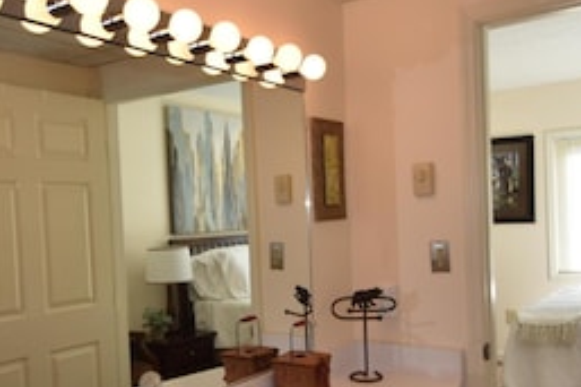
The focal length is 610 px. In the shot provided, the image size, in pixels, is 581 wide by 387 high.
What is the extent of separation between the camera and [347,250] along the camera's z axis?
7.31 feet

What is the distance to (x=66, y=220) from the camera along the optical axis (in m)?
1.35

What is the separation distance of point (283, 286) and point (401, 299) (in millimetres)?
466

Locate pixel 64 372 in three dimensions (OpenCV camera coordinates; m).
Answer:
(-0.50, 0.40, 1.31)

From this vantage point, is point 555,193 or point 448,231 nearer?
point 448,231

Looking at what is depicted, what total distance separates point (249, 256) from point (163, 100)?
0.55m

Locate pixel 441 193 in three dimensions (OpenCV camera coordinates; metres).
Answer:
(0.51, 0.01, 2.07)

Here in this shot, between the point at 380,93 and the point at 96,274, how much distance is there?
123cm

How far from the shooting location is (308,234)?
2.04 metres

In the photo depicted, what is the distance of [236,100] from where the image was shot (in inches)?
72.9

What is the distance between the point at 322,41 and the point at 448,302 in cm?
100

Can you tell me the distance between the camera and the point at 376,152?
7.24 ft

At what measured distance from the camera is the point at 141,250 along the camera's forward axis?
60.5 inches

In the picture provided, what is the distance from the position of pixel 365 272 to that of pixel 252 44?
0.94 metres

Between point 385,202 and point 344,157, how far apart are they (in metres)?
0.22

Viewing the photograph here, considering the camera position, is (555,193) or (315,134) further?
(555,193)

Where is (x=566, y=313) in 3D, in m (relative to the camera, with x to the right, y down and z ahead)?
(1.53, 0.67, 3.34)

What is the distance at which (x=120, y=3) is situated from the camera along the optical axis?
146 cm

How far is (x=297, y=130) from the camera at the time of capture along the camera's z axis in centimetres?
204

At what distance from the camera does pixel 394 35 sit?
7.14 ft
